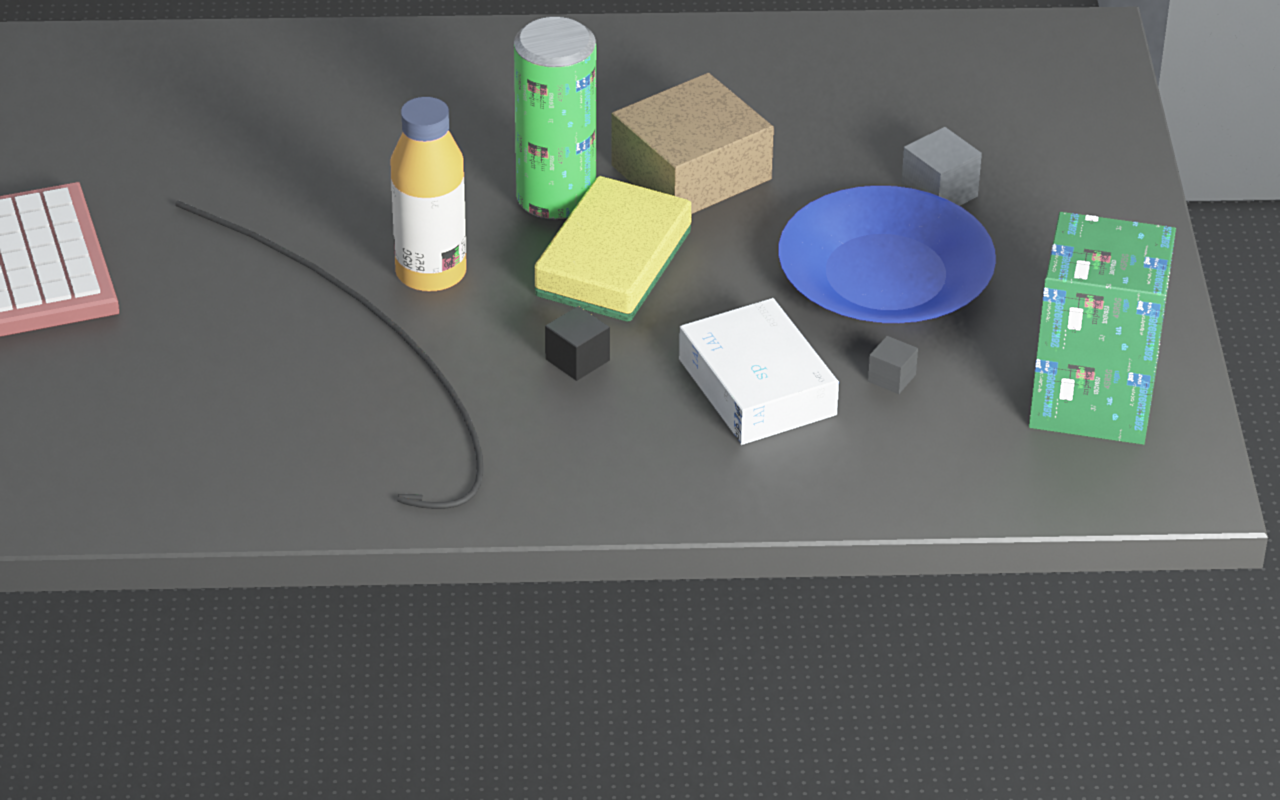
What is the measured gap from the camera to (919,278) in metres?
2.35

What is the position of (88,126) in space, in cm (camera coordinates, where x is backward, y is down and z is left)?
(-247.4, -18.9, 38.0)

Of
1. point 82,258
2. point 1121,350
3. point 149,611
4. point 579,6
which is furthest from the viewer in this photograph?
point 579,6

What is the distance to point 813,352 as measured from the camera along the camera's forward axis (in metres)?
2.26

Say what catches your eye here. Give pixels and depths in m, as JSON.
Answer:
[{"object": "can", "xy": [554, 116], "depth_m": 2.339}, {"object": "plate", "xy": [887, 254], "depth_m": 2.371}]

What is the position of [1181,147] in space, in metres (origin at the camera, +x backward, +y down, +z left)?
(-3.390, -0.239, -0.512)

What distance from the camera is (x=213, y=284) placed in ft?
7.70

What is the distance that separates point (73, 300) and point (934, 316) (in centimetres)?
55.4

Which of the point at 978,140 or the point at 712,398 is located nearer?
the point at 712,398

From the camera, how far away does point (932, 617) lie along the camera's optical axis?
3013 mm

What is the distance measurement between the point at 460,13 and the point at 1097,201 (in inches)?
53.38

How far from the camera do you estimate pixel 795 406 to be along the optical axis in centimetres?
223.5

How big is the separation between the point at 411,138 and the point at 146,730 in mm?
807

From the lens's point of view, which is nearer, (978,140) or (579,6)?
(978,140)

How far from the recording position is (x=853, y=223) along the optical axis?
7.833 feet

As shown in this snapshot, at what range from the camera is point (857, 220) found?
238.9 cm

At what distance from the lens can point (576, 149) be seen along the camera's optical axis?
236.2 cm

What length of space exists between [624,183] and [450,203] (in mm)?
142
